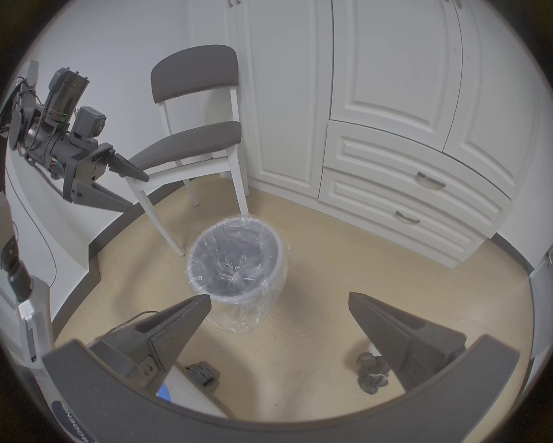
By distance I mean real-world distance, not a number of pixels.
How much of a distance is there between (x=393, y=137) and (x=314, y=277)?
55.0 centimetres

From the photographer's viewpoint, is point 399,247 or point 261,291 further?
point 399,247

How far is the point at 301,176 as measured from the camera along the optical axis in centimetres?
68.7

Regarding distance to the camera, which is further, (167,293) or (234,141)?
(167,293)

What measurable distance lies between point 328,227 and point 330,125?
17.50 inches

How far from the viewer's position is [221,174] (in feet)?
3.54

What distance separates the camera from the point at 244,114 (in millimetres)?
620

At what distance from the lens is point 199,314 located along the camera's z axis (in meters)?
0.07

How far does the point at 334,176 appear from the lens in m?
0.58

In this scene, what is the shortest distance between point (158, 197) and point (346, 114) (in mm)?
1223

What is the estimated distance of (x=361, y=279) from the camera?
1.642 feet

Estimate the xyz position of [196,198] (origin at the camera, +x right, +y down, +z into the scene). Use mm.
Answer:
(-487, -141, 846)

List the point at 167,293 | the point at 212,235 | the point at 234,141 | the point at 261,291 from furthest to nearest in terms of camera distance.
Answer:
the point at 167,293
the point at 212,235
the point at 234,141
the point at 261,291

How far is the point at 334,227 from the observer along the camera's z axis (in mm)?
696

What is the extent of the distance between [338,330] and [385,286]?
9.99 inches

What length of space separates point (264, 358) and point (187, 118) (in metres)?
1.41

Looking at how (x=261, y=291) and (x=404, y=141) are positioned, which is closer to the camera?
(x=261, y=291)

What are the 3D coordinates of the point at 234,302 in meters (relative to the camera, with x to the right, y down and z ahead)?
(-0.078, 0.150, 0.254)

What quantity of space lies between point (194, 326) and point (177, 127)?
1243 mm

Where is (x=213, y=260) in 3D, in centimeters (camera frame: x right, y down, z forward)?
(-18.0, 11.0, 40.3)

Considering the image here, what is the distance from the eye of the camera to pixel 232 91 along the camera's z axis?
50.0cm

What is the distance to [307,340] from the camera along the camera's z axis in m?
0.38

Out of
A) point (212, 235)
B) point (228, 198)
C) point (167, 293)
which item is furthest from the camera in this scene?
point (228, 198)
